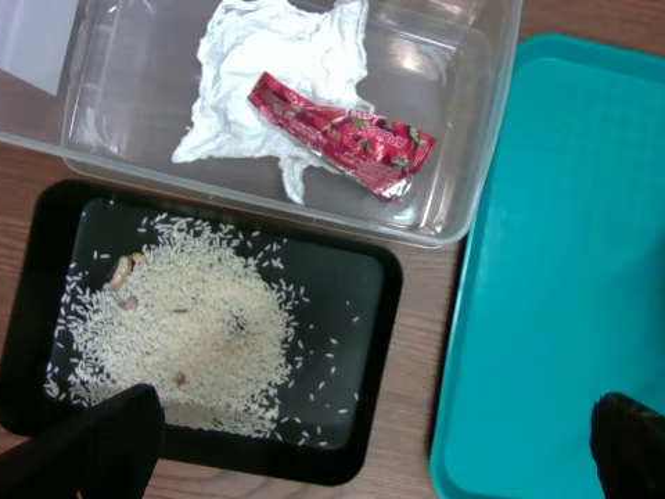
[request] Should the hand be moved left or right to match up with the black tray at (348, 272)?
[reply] left
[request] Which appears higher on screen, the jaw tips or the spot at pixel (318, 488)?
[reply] the jaw tips
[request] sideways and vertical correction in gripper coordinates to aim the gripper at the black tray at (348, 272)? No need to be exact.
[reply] left by 3 cm, then down by 11 cm
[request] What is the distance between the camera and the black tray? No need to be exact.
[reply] 38 cm
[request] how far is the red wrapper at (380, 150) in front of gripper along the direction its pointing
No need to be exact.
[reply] 27 cm
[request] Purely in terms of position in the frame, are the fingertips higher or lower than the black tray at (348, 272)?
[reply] lower
